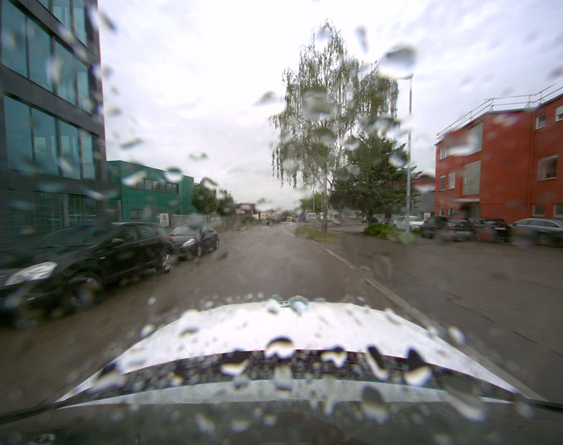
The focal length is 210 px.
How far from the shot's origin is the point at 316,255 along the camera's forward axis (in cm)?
920

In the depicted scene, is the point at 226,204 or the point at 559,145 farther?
the point at 226,204

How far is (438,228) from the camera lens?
1325 centimetres

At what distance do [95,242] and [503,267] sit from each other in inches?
435

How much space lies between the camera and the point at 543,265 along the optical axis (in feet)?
19.7

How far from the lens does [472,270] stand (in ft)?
18.5

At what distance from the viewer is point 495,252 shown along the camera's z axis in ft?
27.3

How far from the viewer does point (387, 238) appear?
42.2ft

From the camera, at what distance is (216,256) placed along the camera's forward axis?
9309mm

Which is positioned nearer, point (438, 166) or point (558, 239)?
point (558, 239)

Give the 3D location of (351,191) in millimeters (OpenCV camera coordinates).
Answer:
(5093, -2276, 16145)

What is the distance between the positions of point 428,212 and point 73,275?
108 ft

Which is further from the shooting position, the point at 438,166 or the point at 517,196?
the point at 438,166

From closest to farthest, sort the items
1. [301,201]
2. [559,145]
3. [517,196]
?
[559,145] → [517,196] → [301,201]

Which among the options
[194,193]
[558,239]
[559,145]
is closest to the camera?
[558,239]

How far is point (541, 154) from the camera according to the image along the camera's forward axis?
49.8 feet

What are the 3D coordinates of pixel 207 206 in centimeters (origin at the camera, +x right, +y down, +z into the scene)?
(-1248, -229, 3385)

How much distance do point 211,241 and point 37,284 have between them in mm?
6936

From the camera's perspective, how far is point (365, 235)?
1578 cm

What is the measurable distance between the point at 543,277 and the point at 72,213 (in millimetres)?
14146

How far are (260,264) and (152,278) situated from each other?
319cm

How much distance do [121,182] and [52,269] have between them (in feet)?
89.3

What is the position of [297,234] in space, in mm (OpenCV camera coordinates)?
(1210, 1326, 21640)
